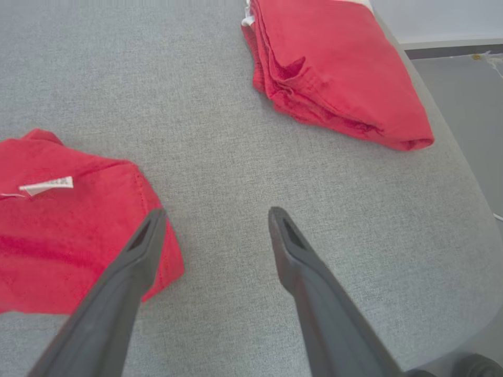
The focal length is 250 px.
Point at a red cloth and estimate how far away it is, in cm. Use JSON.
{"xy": [332, 79], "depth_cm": 20.5}
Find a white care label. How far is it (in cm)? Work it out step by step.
Pixel: (63, 182)
Edges: (24, 191), (72, 181)
Apparent size = sqrt((72 - 24)^2 + (191 - 181)^2) = 49 px
True size: about 2.9 cm
Distance = focal length * true size / apparent size = 250 * 2.9 / 49 = 14.8 cm
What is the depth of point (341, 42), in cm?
23.4
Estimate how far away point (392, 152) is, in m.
0.234
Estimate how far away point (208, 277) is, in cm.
19.5
